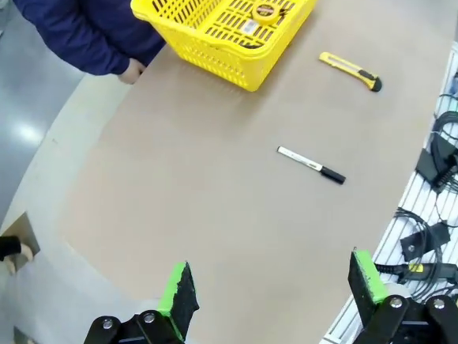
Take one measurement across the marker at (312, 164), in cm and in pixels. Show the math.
Real size ≈ 13.7 cm
Edge pixels: (278, 147), (344, 181)
Size in pixels = √((344 - 278)² + (181 - 147)²) = 74 px
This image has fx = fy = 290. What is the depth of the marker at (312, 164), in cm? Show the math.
Depth = focal length · real size / size in pixels = 290 · 13.7 / 74 = 53.7 cm
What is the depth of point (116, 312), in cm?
130.1
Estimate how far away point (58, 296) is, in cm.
131.3
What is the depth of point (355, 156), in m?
0.523
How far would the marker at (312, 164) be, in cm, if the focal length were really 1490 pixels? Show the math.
Depth = focal length · real size / size in pixels = 1490 · 13.7 / 74 = 275.9 cm
